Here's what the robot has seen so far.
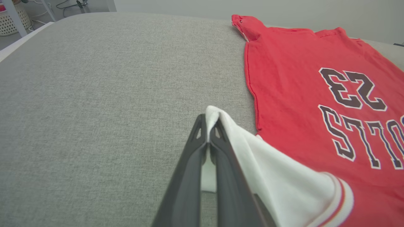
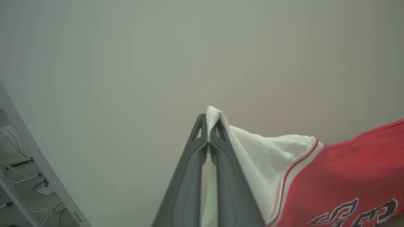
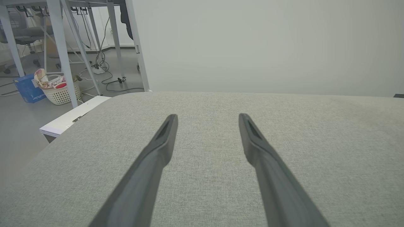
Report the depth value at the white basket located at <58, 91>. 1139 millimetres
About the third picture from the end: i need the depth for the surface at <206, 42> 267 millimetres
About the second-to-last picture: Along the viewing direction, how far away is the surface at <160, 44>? 312 millimetres
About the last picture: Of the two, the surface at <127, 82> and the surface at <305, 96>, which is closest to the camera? The surface at <305, 96>
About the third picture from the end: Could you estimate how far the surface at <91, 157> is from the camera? 142 millimetres
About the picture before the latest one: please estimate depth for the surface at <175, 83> 327 millimetres
